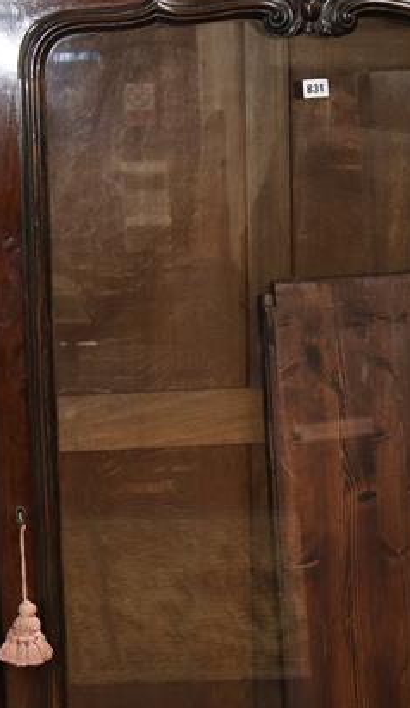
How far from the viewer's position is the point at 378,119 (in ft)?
6.25

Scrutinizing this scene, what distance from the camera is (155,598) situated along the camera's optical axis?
1940 millimetres

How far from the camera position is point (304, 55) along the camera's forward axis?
1882 mm

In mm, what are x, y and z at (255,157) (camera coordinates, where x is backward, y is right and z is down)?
(-1907, 57, -216)

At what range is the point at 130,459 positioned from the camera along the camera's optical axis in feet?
6.31

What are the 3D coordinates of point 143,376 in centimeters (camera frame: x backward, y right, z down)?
(-192, -7, 3)

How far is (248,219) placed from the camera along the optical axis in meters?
1.92

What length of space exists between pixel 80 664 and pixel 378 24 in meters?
0.78

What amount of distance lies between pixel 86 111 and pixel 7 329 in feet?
0.82

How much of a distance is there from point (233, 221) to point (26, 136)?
24cm

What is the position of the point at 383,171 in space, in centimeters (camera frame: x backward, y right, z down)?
(-192, 20, -20)

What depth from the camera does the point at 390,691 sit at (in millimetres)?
1955

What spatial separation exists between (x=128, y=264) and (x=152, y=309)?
6cm

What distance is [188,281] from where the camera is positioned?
1.92m

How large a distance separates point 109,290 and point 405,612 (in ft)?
1.64

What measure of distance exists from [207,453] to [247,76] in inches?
16.5

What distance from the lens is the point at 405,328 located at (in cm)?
193

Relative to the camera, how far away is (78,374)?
1.90 m
